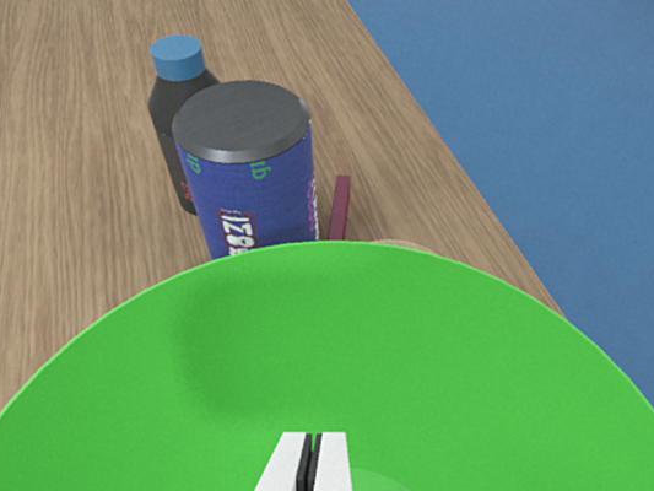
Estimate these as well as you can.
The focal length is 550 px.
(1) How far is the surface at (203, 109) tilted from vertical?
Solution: approximately 90 degrees
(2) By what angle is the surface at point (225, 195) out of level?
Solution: approximately 90 degrees
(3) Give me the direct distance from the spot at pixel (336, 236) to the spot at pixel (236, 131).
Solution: approximately 104 millimetres
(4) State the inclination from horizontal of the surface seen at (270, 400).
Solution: approximately 58 degrees
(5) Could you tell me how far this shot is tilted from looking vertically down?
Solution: approximately 44 degrees
